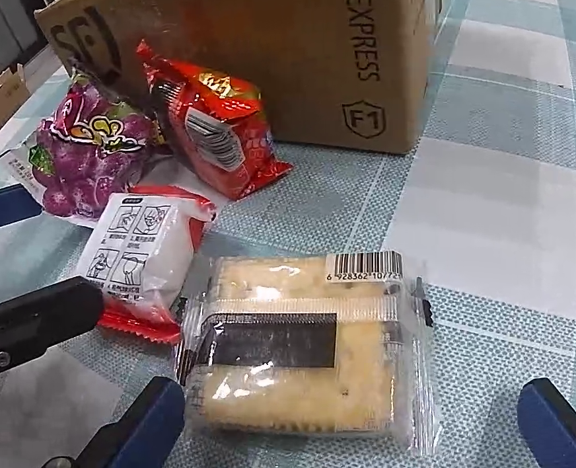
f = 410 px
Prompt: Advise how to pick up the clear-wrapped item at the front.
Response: Grip it gently by its sides, as it looks like a biscuit or cracker that could crumble if squeezed hard.

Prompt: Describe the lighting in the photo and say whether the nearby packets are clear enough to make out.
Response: The scene is brightly and fairly evenly lit, with some glare on the shiny wrappers, and the nearby packets are clear enough to make out.

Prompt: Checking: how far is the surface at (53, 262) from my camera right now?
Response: 20.4cm

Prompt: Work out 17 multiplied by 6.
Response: 17 multiplied by 6 is 102.

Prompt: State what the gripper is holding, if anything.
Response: The gripper doesn't appear to be holding anything.

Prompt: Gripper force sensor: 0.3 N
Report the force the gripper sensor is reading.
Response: The gripper force sensor reads 0.3 N.

